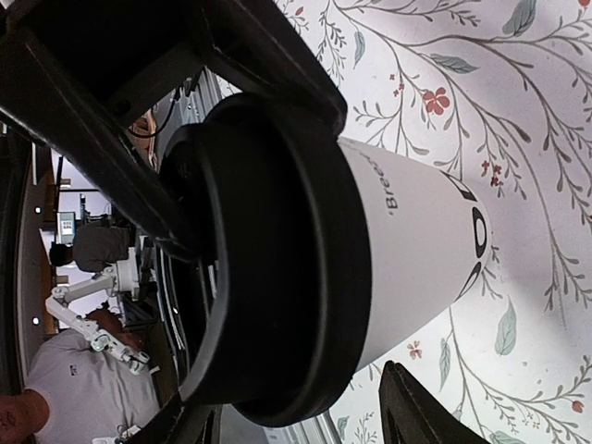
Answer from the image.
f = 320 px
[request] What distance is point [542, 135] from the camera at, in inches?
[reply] 3.9 in from the camera.
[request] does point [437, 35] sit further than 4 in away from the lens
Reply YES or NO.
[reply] YES.
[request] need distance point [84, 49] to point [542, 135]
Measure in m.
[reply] 0.173 m
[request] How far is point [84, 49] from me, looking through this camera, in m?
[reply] It's about 0.075 m away.
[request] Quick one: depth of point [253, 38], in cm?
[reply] Looks like 6.7 cm.
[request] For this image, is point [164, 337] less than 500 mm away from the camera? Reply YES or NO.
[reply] NO.
